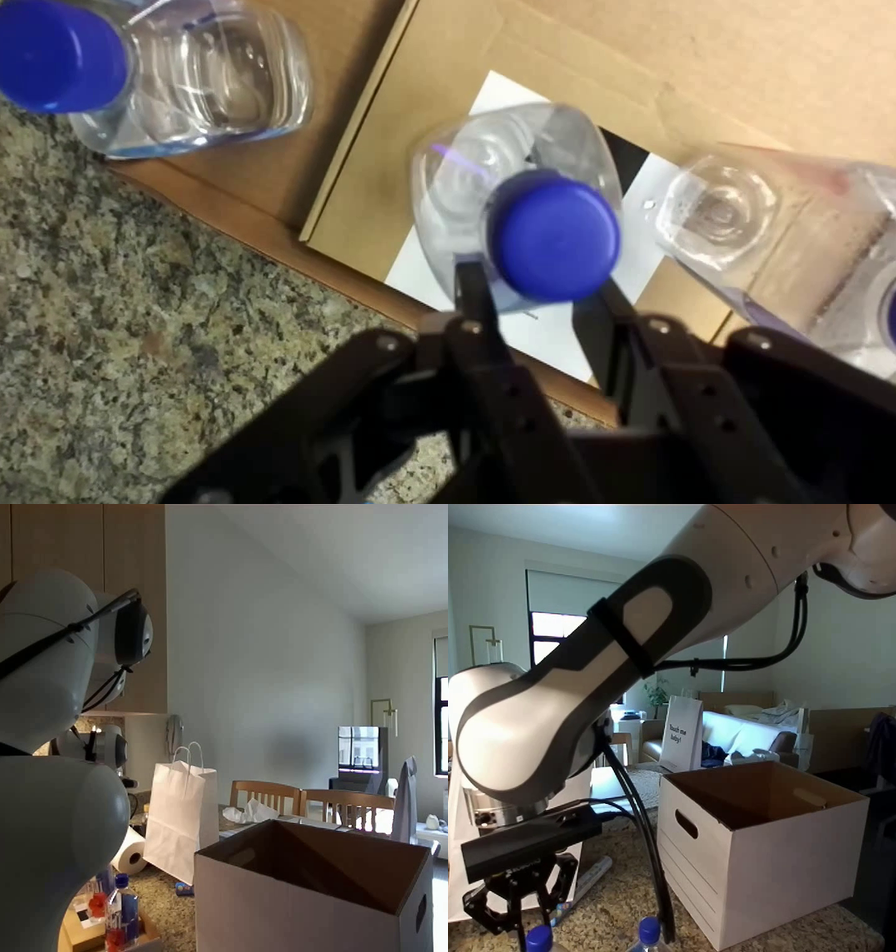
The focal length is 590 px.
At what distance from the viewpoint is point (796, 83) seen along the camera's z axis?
1.053ft

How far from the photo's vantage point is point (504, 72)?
30.1 centimetres

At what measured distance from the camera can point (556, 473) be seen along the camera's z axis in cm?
7.8

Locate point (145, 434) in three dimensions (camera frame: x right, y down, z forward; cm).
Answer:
(-20.7, 12.4, 39.4)

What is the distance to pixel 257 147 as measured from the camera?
0.340 m

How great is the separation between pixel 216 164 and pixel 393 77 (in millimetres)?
121

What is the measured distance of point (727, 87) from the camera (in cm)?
32.2

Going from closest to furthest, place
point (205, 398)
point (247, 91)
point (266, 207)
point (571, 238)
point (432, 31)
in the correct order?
1. point (571, 238)
2. point (247, 91)
3. point (432, 31)
4. point (266, 207)
5. point (205, 398)

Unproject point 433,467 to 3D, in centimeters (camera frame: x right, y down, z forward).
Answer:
(-1.0, 14.4, 39.2)

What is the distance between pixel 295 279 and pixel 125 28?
0.680 feet

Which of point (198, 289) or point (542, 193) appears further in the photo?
point (198, 289)

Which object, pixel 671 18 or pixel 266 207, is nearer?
pixel 671 18

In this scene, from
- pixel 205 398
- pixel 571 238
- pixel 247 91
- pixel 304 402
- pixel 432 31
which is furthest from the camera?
pixel 205 398

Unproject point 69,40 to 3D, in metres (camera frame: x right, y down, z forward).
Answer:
(-0.101, -0.056, 0.153)

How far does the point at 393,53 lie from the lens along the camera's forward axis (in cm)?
30.3

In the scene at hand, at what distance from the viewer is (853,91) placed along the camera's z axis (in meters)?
0.322

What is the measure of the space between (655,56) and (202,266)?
11.47 inches

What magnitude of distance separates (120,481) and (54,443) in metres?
0.052

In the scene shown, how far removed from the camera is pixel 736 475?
79 mm

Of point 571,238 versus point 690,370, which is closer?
point 690,370

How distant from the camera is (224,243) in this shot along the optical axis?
359 mm

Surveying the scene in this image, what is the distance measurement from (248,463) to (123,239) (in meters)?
0.325

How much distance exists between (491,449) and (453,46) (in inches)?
9.88
